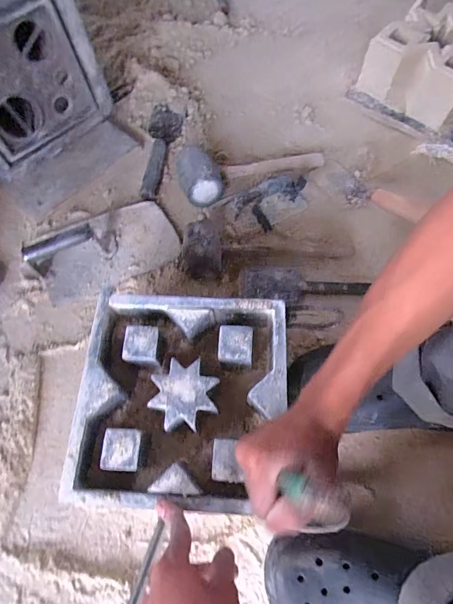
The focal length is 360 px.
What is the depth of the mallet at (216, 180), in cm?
68.2
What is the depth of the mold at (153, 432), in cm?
43.1
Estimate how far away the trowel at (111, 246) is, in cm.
59.1
